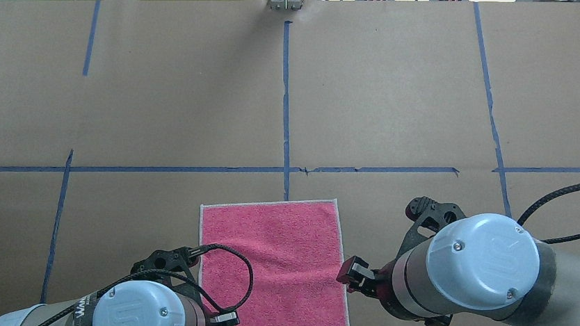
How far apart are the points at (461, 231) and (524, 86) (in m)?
0.73
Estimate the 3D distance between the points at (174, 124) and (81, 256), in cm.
29.8
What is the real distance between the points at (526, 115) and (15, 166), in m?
0.97
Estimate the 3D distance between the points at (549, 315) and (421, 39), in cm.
76.6
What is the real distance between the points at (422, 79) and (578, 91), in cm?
31.2
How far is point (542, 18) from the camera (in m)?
1.03
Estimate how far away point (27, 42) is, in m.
0.99
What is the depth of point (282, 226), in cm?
85.1
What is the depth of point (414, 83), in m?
0.97
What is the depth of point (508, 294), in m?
0.37
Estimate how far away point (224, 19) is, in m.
1.02
